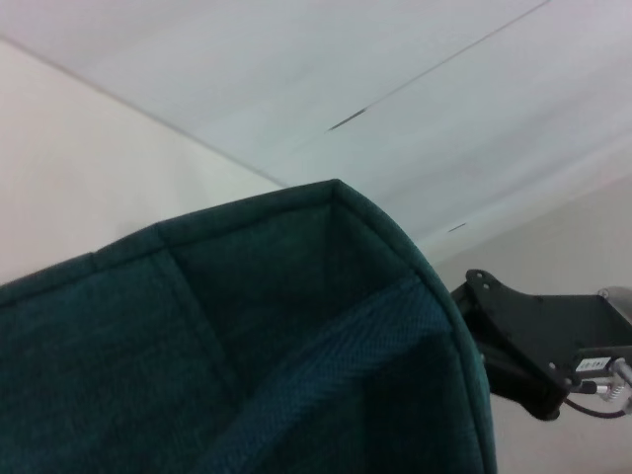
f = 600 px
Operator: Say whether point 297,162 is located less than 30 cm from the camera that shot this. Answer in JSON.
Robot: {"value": false}
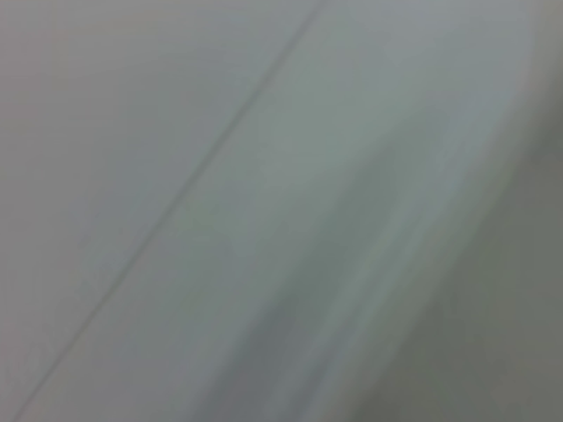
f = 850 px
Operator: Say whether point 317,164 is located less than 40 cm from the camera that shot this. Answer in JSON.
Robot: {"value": false}
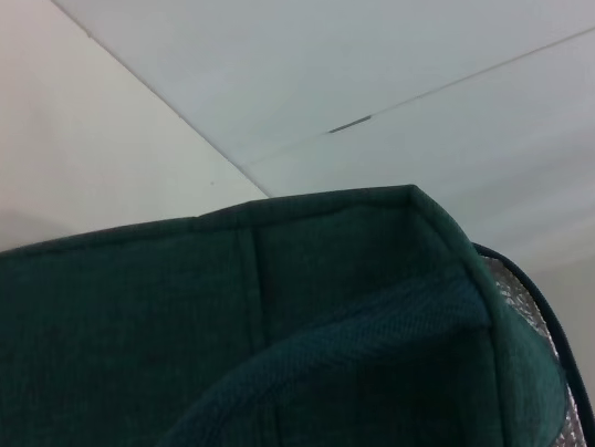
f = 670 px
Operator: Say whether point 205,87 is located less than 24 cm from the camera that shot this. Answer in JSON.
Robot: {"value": false}
